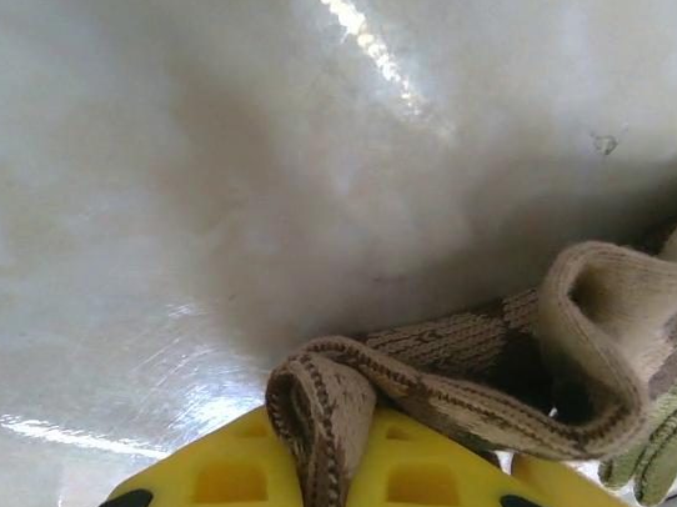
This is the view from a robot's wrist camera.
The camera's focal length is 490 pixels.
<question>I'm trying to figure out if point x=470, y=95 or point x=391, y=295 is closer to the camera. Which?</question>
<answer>point x=470, y=95</answer>
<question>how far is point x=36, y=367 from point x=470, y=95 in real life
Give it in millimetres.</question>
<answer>83</answer>
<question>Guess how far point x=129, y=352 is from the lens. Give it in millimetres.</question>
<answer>87</answer>
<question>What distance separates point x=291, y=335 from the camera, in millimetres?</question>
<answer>97</answer>
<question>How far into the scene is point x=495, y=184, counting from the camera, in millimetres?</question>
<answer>85</answer>
